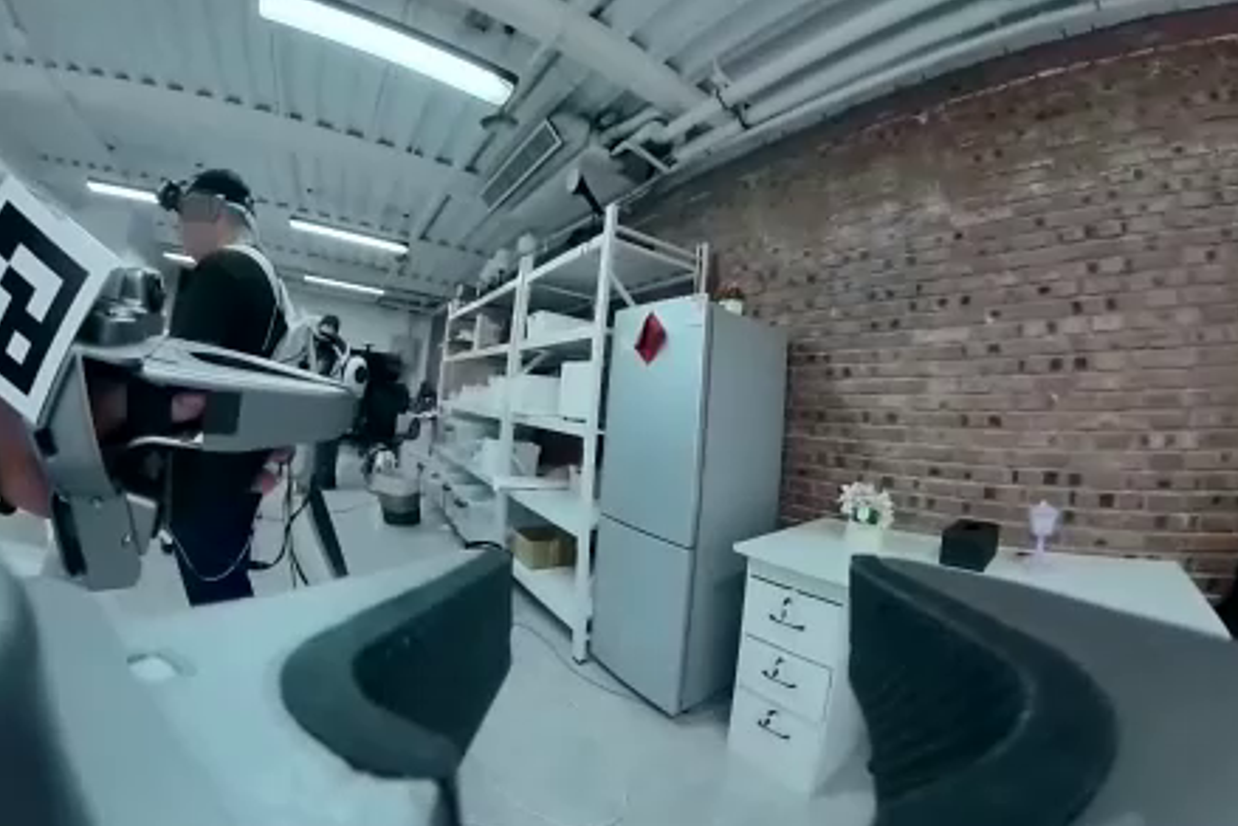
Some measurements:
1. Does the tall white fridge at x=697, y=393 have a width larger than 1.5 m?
No.
